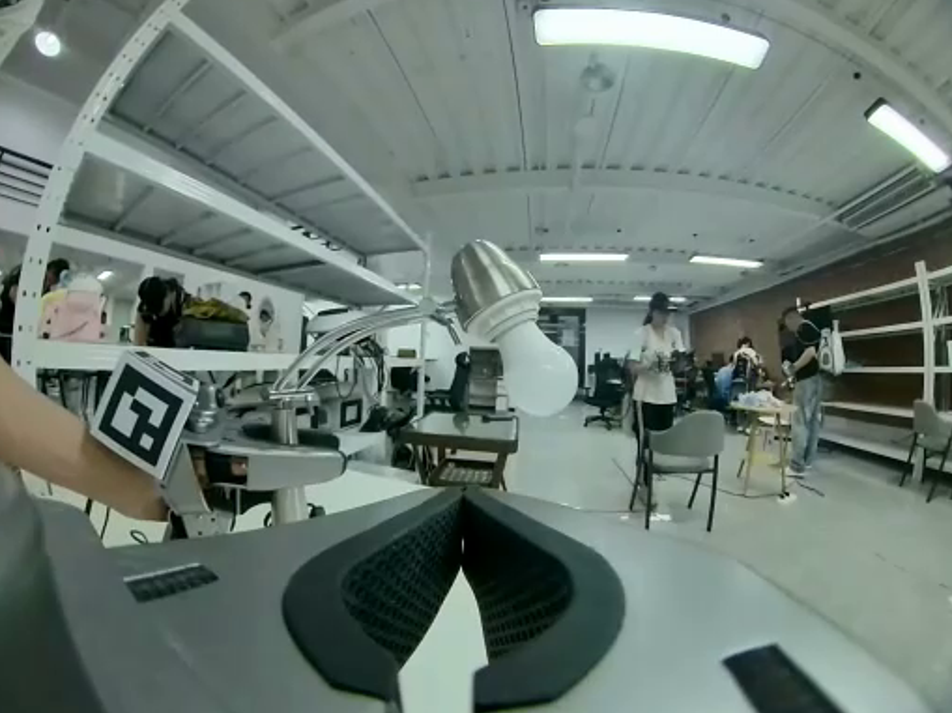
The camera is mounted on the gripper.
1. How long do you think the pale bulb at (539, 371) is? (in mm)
Estimated 62 millimeters.
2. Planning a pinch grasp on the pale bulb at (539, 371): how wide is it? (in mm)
I'd estimate 43 millimeters.
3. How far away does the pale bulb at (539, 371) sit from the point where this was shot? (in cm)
Somewhere near 17.2 centimeters.
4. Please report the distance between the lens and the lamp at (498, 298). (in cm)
Depth: 16.7 centimeters.
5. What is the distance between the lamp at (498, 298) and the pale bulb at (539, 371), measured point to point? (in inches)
They're about 2.0 inches apart.
